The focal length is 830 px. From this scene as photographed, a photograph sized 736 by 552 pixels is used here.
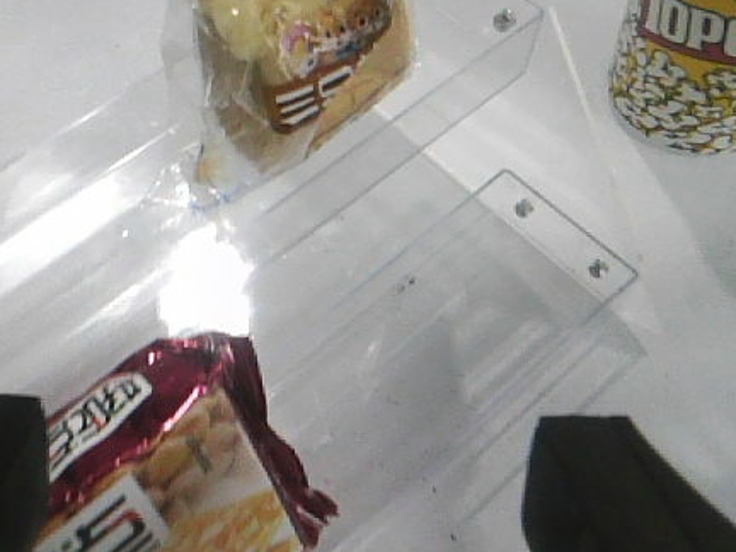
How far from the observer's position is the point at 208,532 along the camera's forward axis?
0.888ft

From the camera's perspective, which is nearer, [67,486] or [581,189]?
[67,486]

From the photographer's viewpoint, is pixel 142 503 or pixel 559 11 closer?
pixel 142 503

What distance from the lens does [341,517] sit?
1.150 feet

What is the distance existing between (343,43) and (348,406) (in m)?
0.17

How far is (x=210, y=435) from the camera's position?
250 mm

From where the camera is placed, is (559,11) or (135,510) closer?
(135,510)

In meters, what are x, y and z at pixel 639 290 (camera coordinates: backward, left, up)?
(-0.410, -0.128, -0.007)

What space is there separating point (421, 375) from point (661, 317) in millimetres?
116

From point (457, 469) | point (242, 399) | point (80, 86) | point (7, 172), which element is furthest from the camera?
point (80, 86)

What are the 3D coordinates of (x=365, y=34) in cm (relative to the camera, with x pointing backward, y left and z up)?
(-26.2, 0.1, 7.5)

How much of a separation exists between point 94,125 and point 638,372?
1.004 feet

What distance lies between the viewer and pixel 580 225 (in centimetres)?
42.8

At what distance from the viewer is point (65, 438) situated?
0.782ft

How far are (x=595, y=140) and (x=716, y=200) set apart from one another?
66mm

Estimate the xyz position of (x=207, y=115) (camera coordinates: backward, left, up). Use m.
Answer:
(-0.282, 0.055, 0.055)

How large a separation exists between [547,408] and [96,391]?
210 mm

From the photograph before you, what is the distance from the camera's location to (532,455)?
109 mm

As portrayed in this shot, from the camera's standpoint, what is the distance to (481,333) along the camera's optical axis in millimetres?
396

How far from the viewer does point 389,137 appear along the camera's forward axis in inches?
17.77

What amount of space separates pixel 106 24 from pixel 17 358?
220 mm

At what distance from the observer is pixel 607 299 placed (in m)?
0.41

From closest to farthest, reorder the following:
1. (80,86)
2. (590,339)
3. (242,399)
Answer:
1. (242,399)
2. (590,339)
3. (80,86)
